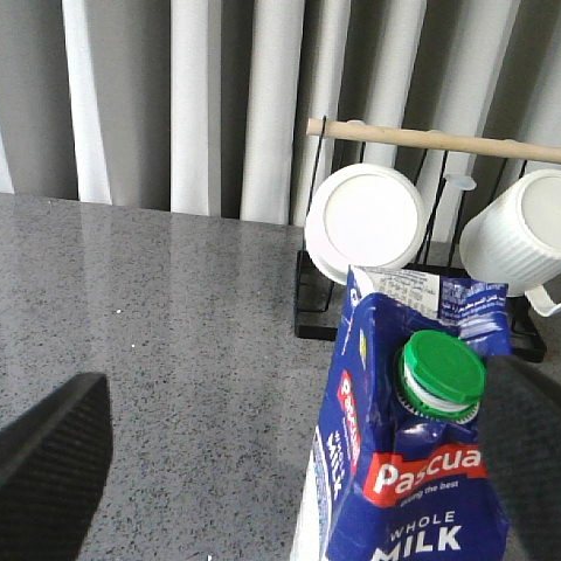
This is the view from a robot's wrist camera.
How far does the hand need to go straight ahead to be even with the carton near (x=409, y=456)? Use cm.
6 cm more.
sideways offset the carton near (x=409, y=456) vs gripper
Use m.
0.03 m to the right.
